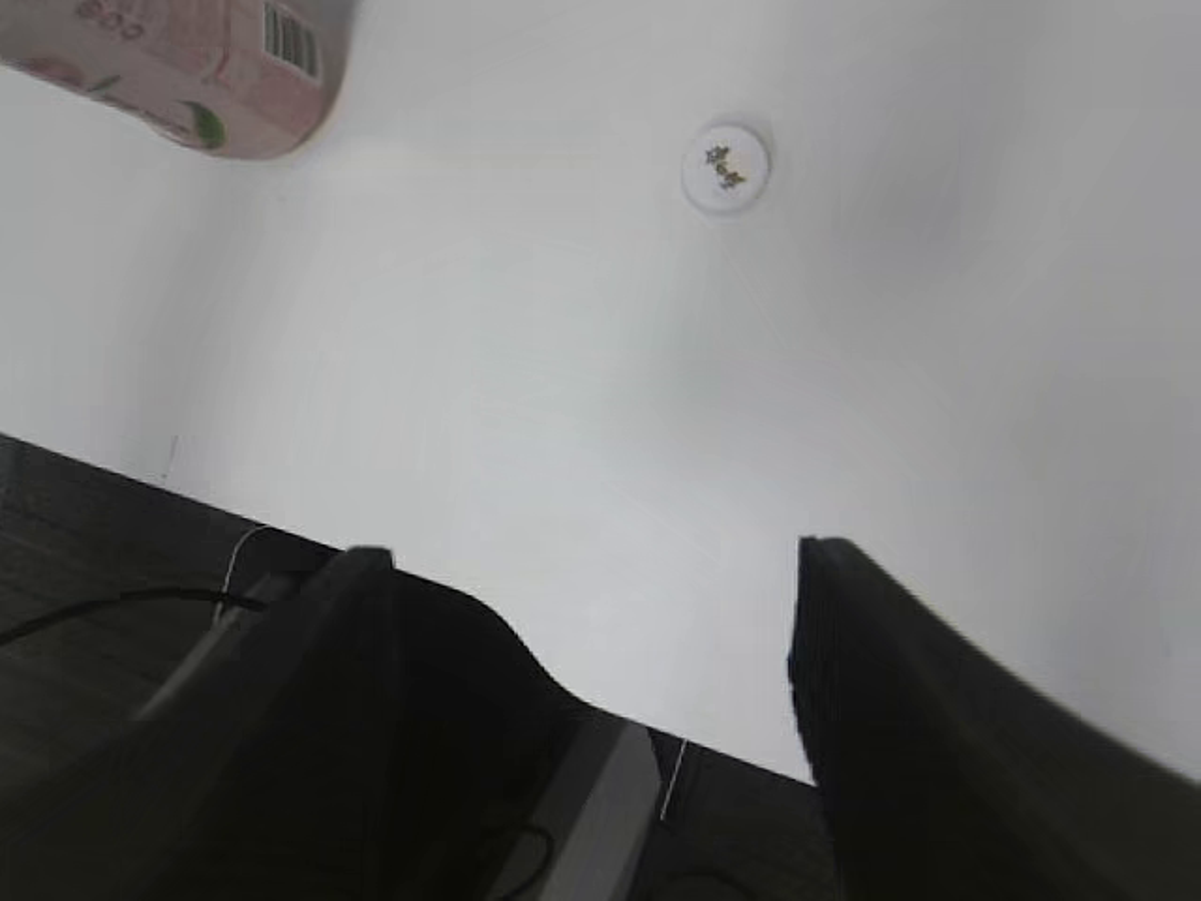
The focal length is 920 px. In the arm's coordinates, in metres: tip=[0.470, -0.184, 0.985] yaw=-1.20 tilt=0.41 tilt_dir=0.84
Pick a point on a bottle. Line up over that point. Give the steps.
Bottle: at (235, 79)
Going straight down, the gripper lands at: (698, 454)
Offset right in the picture ~ -0.140 m
Offset up in the picture ~ 0.120 m
Picture right, in the arm's axes = (cos(yaw), sin(yaw)) = (cos(-1.20), sin(-1.20)) = (0.362, -0.932)
Picture up, in the arm's axes = (-sin(yaw), cos(yaw)) = (0.932, 0.362)
Move = offset right * picture right + offset up * picture up = -0.140 * (0.362, -0.932) + 0.120 * (0.932, 0.362) = (0.061, 0.174) m
Target = tip + move = (0.470, -0.184) + (0.061, 0.174) = (0.531, -0.010) m
Length of the move = sqrt(0.061**2 + 0.174**2) = 0.184 m
Lined up to begin with (within 0.02 m)? 0.184 >= 0.02, so no
